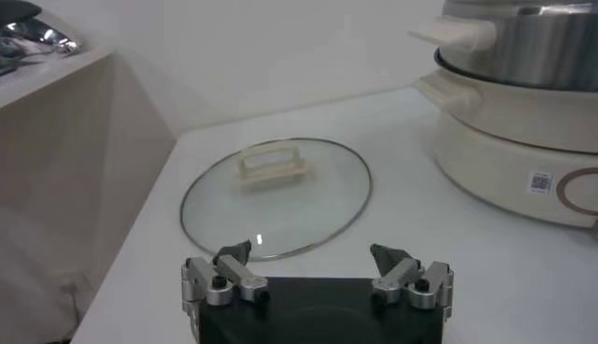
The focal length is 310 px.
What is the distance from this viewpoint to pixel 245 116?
0.699 meters

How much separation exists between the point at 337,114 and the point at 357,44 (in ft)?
0.499

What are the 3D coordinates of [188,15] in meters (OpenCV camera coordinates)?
(-0.214, -0.300, 0.581)

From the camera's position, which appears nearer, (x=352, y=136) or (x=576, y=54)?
(x=576, y=54)

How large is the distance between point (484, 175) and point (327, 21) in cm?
43.3

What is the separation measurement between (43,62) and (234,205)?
15.73 inches

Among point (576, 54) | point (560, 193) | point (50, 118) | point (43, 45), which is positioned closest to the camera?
point (576, 54)

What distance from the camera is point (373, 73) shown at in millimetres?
672

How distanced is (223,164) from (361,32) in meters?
0.384

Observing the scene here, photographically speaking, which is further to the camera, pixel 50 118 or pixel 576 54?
pixel 50 118

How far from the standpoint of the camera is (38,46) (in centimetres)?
52.0

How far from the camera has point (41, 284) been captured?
92.8 centimetres

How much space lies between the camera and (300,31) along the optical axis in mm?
613

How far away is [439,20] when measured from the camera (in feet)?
1.026

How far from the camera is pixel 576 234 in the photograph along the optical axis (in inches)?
12.02

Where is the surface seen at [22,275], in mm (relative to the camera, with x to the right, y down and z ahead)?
(-818, 300, 897)

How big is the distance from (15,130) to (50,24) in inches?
11.36

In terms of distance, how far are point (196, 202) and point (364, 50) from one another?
1.502 ft

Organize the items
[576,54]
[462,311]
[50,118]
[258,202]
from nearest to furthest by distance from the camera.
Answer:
[576,54]
[462,311]
[258,202]
[50,118]

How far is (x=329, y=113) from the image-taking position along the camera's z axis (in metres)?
0.648

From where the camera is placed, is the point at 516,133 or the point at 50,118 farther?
the point at 50,118

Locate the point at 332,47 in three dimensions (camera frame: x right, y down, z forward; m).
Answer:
(0.066, -0.261, 0.635)

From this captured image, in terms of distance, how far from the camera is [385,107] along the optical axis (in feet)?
2.031
